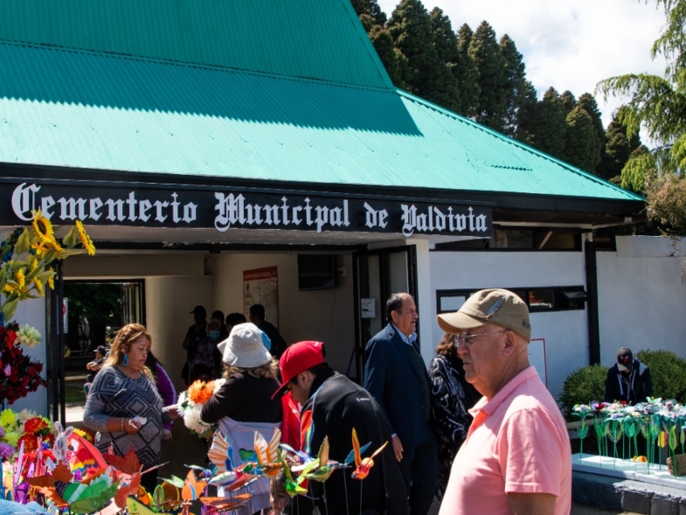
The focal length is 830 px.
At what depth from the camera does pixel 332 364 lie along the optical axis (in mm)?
11520

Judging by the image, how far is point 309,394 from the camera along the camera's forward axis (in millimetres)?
3922

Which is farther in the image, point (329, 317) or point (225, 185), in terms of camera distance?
point (329, 317)

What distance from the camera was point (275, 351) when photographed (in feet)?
34.4

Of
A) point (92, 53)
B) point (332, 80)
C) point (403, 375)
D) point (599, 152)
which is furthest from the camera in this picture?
point (599, 152)

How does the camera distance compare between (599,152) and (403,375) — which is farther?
(599,152)

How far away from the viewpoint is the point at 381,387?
5811 millimetres

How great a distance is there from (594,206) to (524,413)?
8.78 metres

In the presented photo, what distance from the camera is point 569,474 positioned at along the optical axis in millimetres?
2543

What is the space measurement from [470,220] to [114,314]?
73.2ft

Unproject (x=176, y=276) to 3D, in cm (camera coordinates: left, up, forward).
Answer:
(315, -36, 1540)

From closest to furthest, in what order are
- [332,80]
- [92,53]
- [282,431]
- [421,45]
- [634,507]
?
[282,431]
[634,507]
[92,53]
[332,80]
[421,45]

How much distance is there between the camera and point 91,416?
5.26 meters

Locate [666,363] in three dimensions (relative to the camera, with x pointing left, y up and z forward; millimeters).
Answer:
(-4377, -1434, 11531)

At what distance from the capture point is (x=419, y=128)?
11.6 metres

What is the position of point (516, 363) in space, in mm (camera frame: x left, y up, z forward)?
(-550, -336, 2669)

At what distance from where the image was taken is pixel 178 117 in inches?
367

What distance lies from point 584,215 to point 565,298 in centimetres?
121

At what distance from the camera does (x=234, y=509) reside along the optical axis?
3102 millimetres

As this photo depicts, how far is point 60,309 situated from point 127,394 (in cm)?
200

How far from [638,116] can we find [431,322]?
9.61 metres

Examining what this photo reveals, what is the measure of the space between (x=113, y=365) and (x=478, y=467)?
11.5 feet

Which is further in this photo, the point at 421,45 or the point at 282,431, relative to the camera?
the point at 421,45
